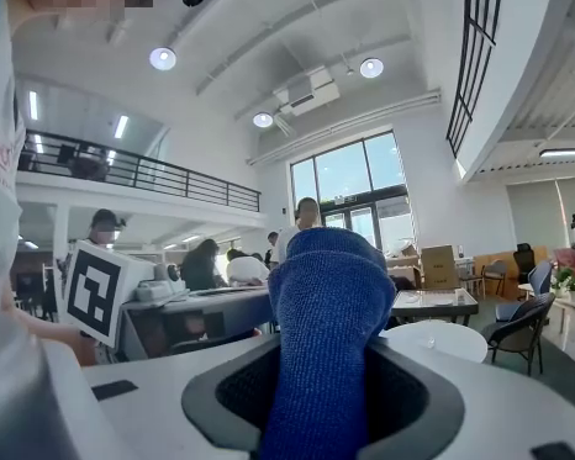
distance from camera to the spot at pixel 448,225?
Roughly 3341 millimetres from the viewpoint.
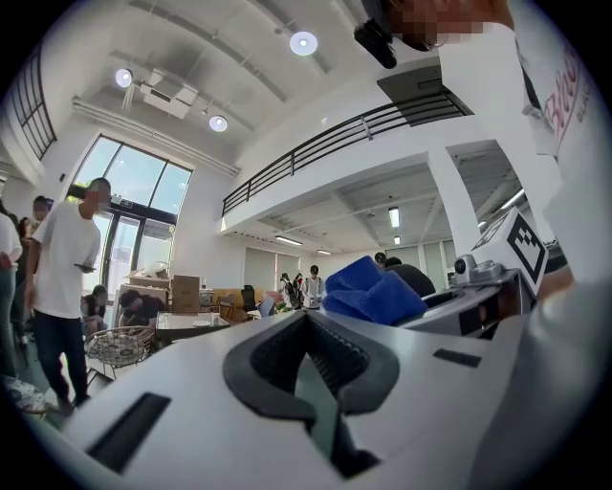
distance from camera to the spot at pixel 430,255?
Roughly 5044 millimetres from the viewpoint.
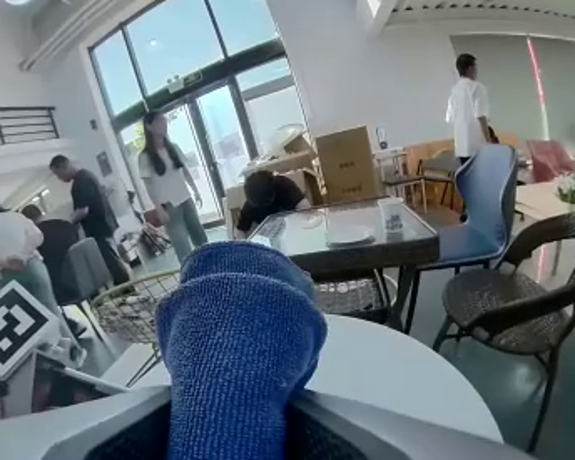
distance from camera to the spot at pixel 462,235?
Roughly 1177 millimetres from the viewpoint.
